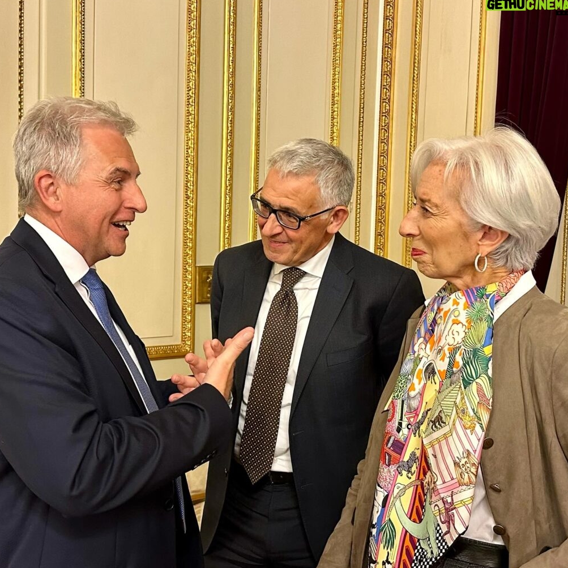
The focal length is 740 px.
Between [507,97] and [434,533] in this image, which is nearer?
[434,533]

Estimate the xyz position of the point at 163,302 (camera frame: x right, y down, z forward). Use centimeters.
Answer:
(-61, 9, 375)

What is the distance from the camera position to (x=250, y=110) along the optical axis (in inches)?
158

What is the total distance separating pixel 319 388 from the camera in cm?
227

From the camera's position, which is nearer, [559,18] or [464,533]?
[464,533]

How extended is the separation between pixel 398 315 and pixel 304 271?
0.33 metres

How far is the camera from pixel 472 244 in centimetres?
176

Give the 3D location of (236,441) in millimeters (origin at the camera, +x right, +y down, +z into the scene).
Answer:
(-149, 492, 2313)

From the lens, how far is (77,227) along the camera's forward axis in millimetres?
1712

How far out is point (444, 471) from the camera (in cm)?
167

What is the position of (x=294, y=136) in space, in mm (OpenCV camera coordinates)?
(59, -846, 4256)

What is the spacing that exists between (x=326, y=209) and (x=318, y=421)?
26.2 inches

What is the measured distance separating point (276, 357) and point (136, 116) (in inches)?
68.3

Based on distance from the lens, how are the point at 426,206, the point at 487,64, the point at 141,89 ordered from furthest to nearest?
the point at 487,64 > the point at 141,89 > the point at 426,206

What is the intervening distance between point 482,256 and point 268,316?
83cm

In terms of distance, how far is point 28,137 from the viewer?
170 cm

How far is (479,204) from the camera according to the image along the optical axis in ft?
5.60

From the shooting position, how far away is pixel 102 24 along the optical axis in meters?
3.36

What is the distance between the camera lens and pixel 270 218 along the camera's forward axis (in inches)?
92.3

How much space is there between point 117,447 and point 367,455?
0.78 meters

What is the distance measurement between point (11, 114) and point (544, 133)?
2.63 meters

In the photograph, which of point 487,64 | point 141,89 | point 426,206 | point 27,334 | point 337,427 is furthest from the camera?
point 487,64

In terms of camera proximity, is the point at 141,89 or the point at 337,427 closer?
the point at 337,427
